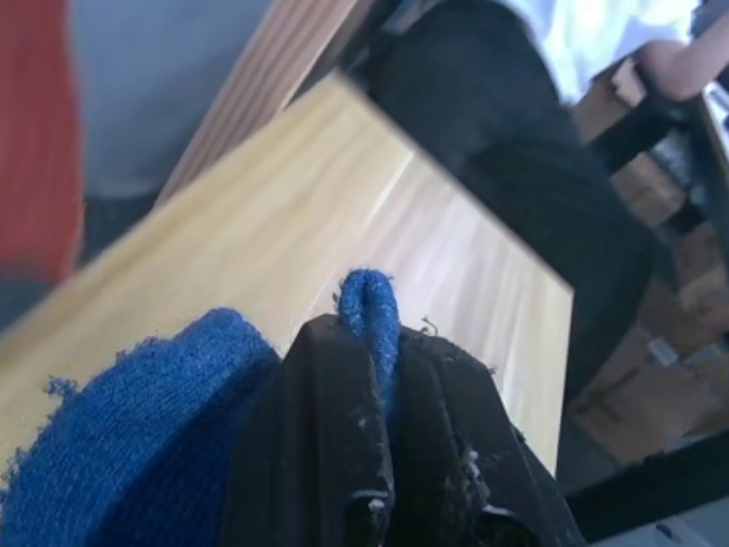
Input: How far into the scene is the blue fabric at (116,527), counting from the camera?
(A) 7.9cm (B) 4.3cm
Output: A
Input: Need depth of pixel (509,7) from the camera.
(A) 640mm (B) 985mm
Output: B
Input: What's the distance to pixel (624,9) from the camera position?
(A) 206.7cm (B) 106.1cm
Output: B
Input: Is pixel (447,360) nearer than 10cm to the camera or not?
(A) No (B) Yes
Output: B
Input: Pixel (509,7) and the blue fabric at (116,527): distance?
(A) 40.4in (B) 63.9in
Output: A
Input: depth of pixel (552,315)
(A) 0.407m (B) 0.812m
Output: A
